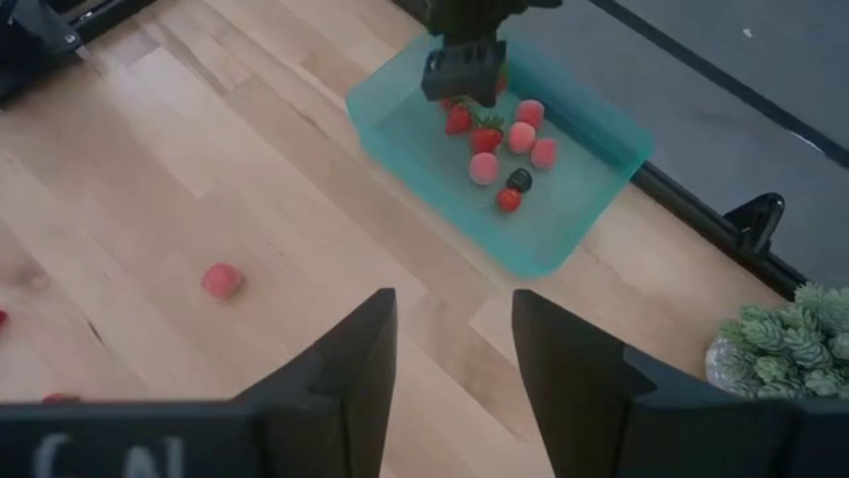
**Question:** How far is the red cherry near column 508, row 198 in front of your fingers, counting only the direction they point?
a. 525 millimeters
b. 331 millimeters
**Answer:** b.

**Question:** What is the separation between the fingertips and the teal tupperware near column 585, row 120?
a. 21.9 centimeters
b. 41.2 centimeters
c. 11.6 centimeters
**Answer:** b.

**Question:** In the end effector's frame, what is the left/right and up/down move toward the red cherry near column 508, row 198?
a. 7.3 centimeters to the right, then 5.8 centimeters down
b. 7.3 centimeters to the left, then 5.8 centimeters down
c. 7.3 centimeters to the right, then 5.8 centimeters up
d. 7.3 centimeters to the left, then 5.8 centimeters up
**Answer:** a.

